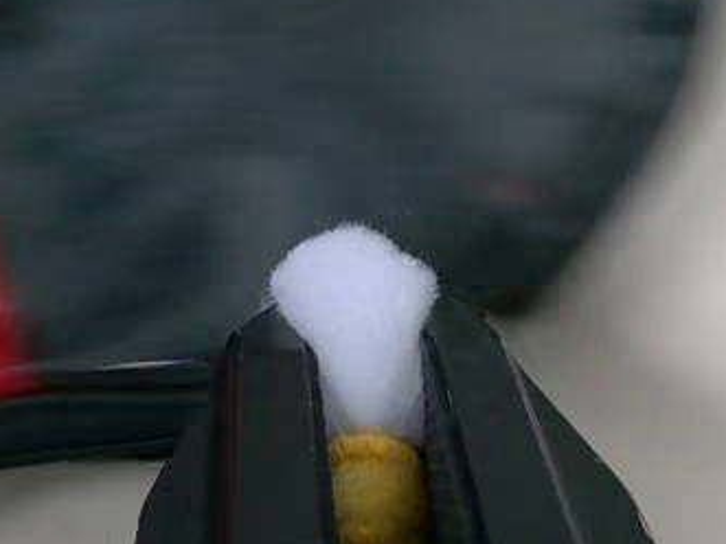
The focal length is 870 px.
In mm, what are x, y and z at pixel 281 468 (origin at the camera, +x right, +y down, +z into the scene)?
(-6, 15, 66)

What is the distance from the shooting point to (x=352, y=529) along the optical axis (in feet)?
0.24

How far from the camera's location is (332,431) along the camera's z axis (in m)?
0.08

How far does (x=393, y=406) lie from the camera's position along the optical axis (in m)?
0.08

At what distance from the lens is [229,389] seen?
0.07 meters

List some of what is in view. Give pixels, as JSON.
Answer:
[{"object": "case", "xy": [233, 7]}]

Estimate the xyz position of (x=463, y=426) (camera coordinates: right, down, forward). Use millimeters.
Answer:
(8, 12, 70)

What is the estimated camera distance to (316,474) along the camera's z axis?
6.6 cm

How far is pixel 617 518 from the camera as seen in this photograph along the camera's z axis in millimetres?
66

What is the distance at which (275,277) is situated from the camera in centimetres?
9.6

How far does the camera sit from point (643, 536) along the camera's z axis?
66 millimetres
